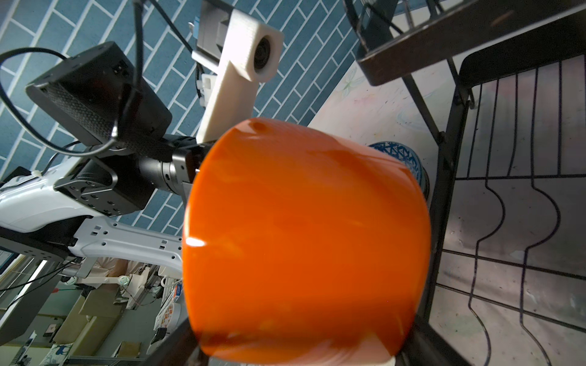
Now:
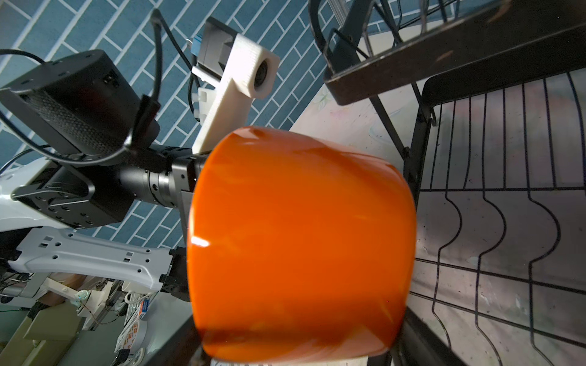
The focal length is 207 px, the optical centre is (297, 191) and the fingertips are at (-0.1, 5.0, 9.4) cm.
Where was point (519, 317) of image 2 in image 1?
[573, 317]
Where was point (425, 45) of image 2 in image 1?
[478, 7]
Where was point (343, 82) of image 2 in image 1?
[378, 60]
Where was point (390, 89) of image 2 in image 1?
[432, 63]
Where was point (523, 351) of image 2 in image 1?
[578, 355]
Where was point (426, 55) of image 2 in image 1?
[478, 18]
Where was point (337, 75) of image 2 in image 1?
[371, 52]
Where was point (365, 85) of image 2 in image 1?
[403, 61]
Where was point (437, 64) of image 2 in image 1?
[492, 29]
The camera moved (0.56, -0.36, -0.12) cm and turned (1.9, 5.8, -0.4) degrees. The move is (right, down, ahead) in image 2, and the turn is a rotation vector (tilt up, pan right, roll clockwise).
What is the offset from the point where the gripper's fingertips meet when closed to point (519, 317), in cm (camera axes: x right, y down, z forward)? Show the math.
In image 1: (573, 317)
Lens distortion: small
Corrected for the turn = (573, 317) rotated by (-1.9, -5.8, 0.4) degrees = (525, 313)
Parallax in x = 525 - 519 = 6 px, too small to triangulate
Depth by eye ≈ 18.9 cm
Right of the camera ≈ 20.4 cm
Down from the camera ≈ 10.8 cm
Offset = (right, down, depth) - fingertips = (20.4, 10.8, 18.9) - (-0.1, 5.0, 9.4) = (20.5, 5.8, 9.5) cm
Would the fingertips close on that exact spot? no
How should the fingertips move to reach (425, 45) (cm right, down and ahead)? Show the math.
In image 1: (478, 7)
Lens distortion: small
Corrected for the turn = (478, 7) rotated by (-1.9, -5.8, 0.4) degrees = (441, 33)
Parallax in x = 441 - 425 = 16 px
Pixels from centre = 441 - 297 = 144 px
Depth = (focal length * move right - pixels from centre * move ahead) / parallax = (207 * 0.56 - 144 * (-0.12)) / 16 = (115.92 - (-17.28)) / 16 = 133.2 / 16 = 8.3 cm
Right of the camera ≈ 5.1 cm
Down from the camera ≈ -5.5 cm
Offset = (right, down, depth) - fingertips = (5.1, -5.5, 8.3) - (-0.1, 5.0, 9.4) = (5.2, -10.5, -1.1) cm
Would the fingertips close on that exact spot? no
